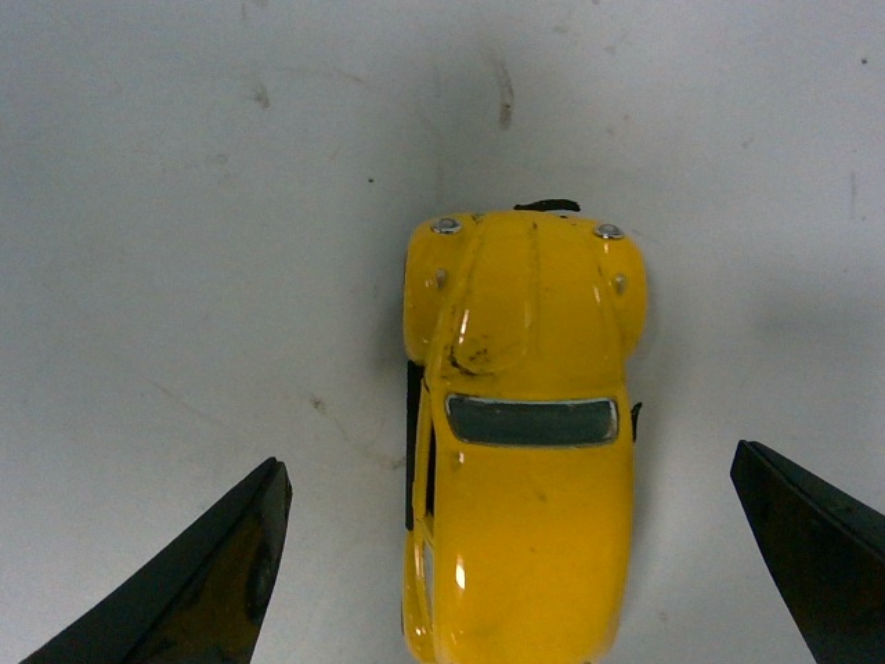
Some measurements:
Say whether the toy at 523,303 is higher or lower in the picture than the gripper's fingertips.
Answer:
The toy at 523,303 is higher in the picture.
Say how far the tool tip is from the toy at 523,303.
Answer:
Looks like 30 millimeters.
